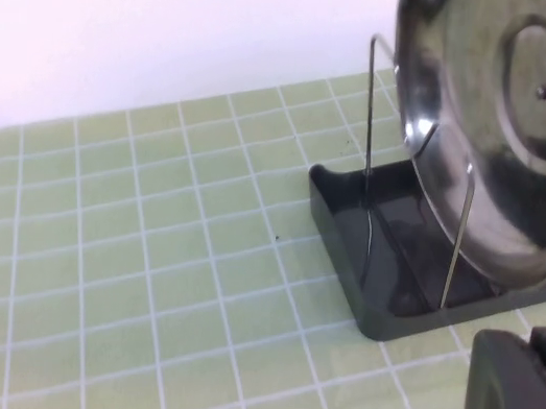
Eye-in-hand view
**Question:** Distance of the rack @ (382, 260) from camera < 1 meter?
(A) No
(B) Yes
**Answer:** (B)

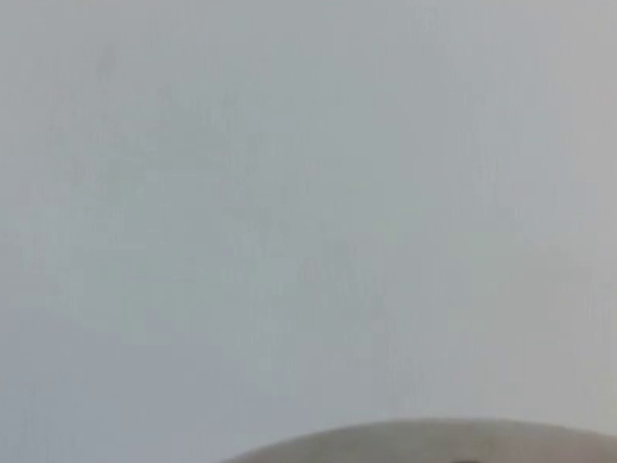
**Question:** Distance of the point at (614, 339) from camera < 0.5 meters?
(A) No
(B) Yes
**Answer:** (B)

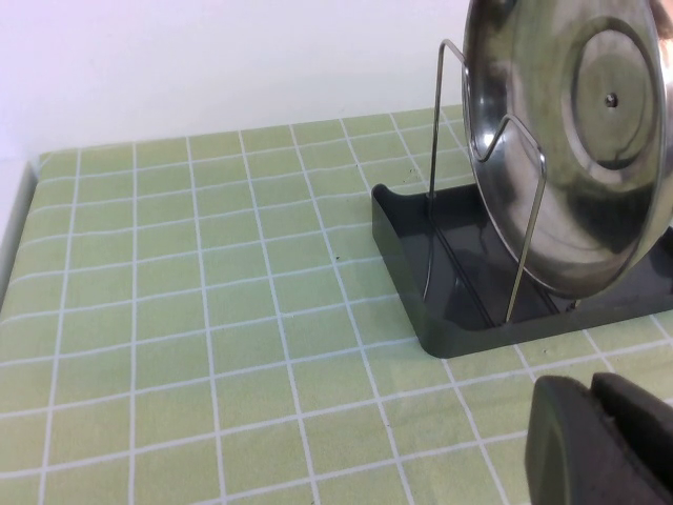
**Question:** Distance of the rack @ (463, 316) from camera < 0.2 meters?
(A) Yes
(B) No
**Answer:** (B)

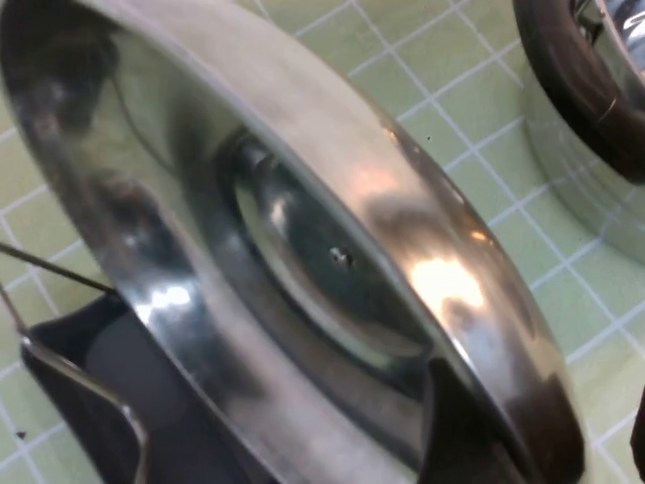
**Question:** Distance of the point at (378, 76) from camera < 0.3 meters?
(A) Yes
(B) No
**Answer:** (B)

